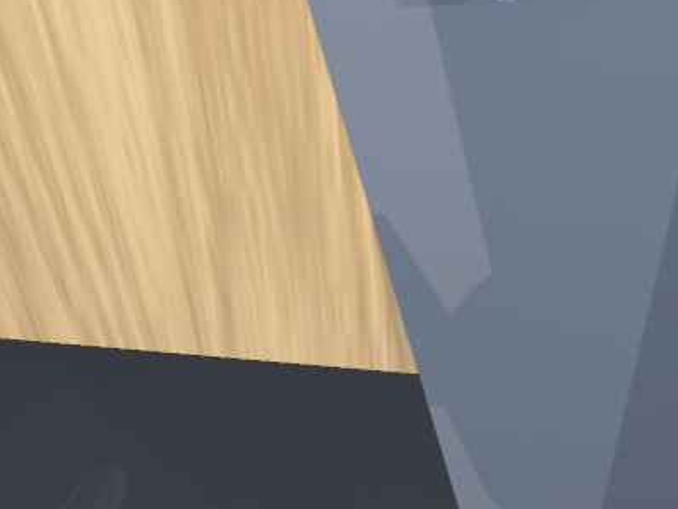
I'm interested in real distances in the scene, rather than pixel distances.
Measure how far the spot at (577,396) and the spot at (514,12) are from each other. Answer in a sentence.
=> The spot at (577,396) and the spot at (514,12) are 140 mm apart.
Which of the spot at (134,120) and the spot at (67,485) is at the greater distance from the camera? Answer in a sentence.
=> Looking at the spot at (134,120) and the spot at (67,485), the one further back is the spot at (67,485).
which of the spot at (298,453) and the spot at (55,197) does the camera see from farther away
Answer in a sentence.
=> Between the spot at (298,453) and the spot at (55,197), the one lying at greater depth is the spot at (298,453).
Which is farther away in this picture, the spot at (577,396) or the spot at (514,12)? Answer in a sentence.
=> Between the spot at (577,396) and the spot at (514,12), the object deeper in the scene is the spot at (577,396).
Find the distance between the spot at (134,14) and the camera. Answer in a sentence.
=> The estimated depth of the spot at (134,14) from the camera is 238 mm.
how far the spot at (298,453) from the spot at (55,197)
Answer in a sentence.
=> The Euclidean distance from the spot at (298,453) to the spot at (55,197) measures 474 mm.
